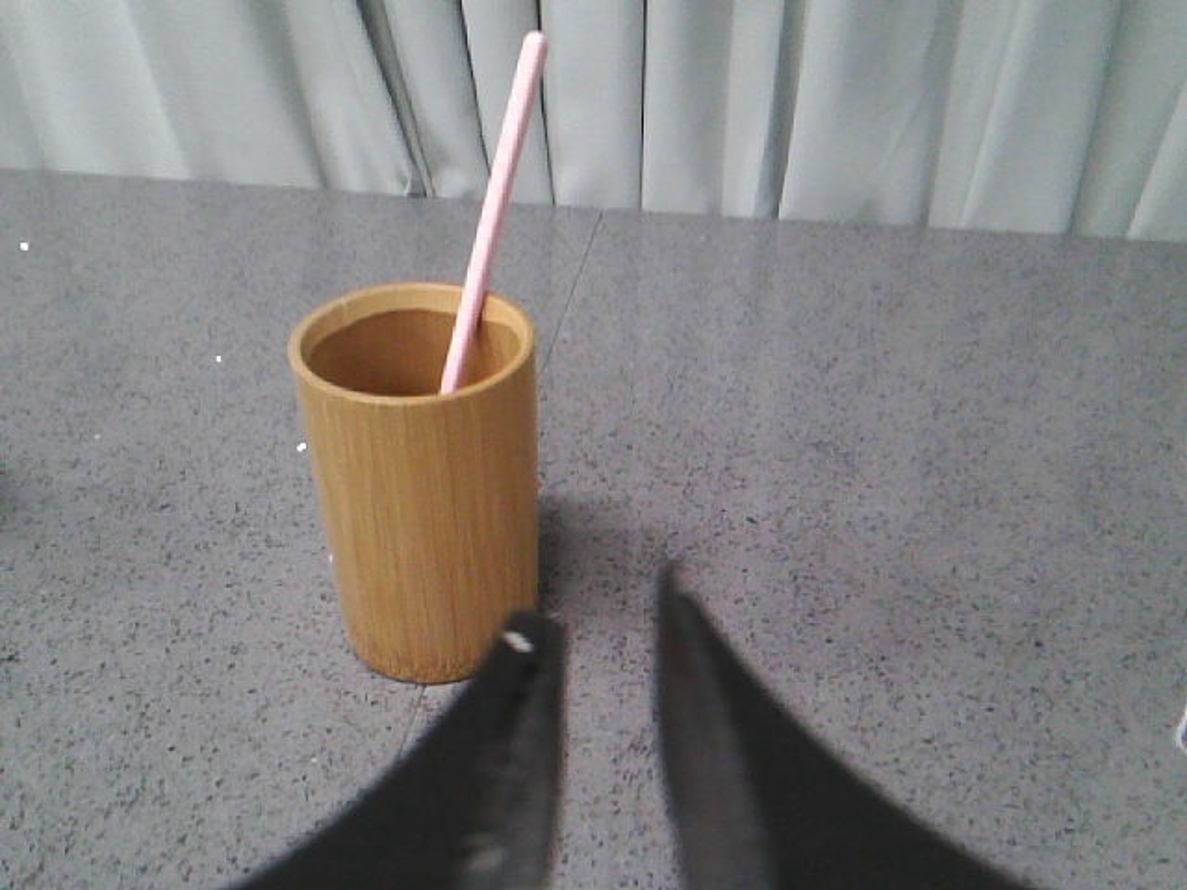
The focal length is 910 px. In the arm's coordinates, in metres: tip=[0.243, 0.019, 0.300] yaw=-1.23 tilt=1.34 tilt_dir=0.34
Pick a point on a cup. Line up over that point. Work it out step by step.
Cup: at (421, 471)
Going straight down, the gripper lands: below the picture
Error right in the picture: about -0.060 m
Error up in the picture: about 0.156 m
Picture right, in the arm's axes = (cos(yaw), sin(yaw)) = (cos(-1.23), sin(-1.23)) = (0.334, -0.942)
Picture up, in the arm's axes = (-sin(yaw), cos(yaw)) = (0.942, 0.334)
Move = error right * picture right + error up * picture up = -0.060 * (0.334, -0.942) + 0.156 * (0.942, 0.334) = (0.127, 0.109) m
Target = tip + move = (0.243, 0.019) + (0.127, 0.109) = (0.370, 0.128) m
Length of the move = sqrt(0.127^2 + 0.109^2) = 0.167 m
Lined up before the move (within 0.02 m)? 0.167 >= 0.02, so no
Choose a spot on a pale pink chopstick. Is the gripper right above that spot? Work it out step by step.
Pale pink chopstick: at (533, 50)
Going straight down, the gripper lands: below the picture
Error right in the picture: about -0.021 m
Error up in the picture: about 0.250 m
Picture right, in the arm's axes = (cos(yaw), sin(yaw)) = (cos(-1.23), sin(-1.23)) = (0.334, -0.942)
Picture up, in the arm's axes = (-sin(yaw), cos(yaw)) = (0.942, 0.334)
Move = error right * picture right + error up * picture up = -0.021 * (0.334, -0.942) + 0.250 * (0.942, 0.334) = (0.228, 0.103) m
Target = tip + move = (0.243, 0.019) + (0.228, 0.103) = (0.471, 0.122) m
Length of the move = sqrt(0.228^2 + 0.103^2) = 0.250 m
Lined up (within 0.02 m)? 0.250 >= 0.02, so no
